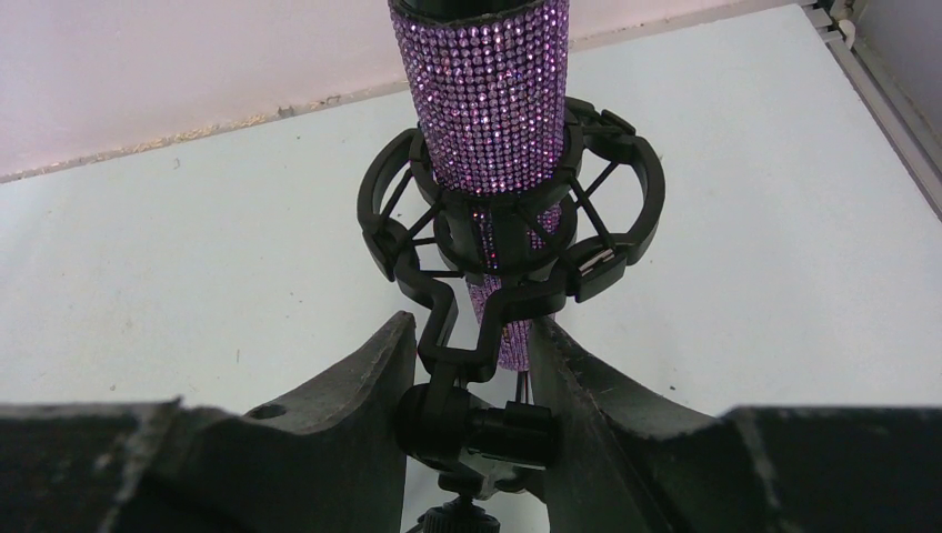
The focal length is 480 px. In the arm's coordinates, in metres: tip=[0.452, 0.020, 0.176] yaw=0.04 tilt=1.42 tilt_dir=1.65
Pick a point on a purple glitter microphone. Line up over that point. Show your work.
Purple glitter microphone: at (482, 49)
Where the gripper would land: (473, 323)
Error right in the image ≈ 0.018 m
Error up in the image ≈ 0.030 m
Image right, in the arm's axes = (cos(yaw), sin(yaw)) = (cos(0.04), sin(0.04)) = (0.999, 0.040)
Image up, in the arm's axes = (-sin(yaw), cos(yaw)) = (-0.040, 0.999)
Move = error right * image right + error up * image up = 0.018 * (0.999, 0.040) + 0.030 * (-0.040, 0.999) = (0.017, 0.031) m
Target = tip + move = (0.452, 0.020) + (0.017, 0.031) = (0.469, 0.051) m
Length of the move = sqrt(0.017^2 + 0.031^2) = 0.035 m
Lined up before the move (within 0.02 m)? 0.035 >= 0.02, so no
